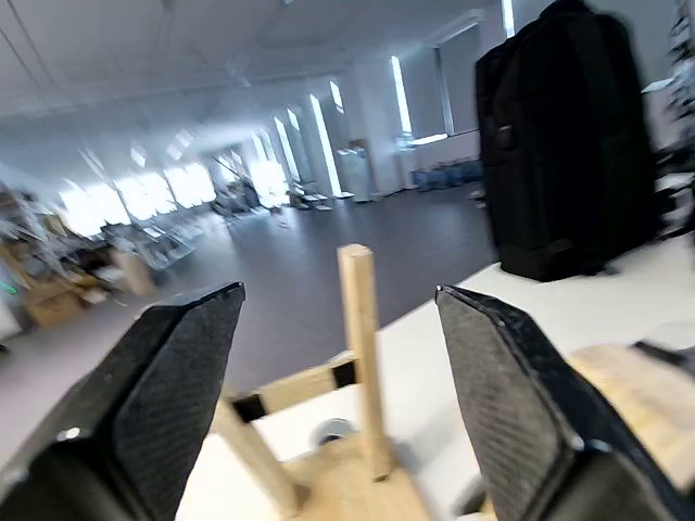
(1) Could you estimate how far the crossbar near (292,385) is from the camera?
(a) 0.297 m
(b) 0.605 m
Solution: (a)
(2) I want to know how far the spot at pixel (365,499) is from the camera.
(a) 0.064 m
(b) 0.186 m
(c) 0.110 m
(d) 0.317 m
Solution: (d)
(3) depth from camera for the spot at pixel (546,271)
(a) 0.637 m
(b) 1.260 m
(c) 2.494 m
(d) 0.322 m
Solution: (a)
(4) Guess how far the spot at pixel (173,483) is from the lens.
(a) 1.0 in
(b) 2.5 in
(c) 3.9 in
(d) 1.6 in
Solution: (b)
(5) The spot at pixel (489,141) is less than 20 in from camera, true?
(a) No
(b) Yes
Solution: (a)
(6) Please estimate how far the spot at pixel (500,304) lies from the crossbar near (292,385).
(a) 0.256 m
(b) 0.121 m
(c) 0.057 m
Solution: (a)
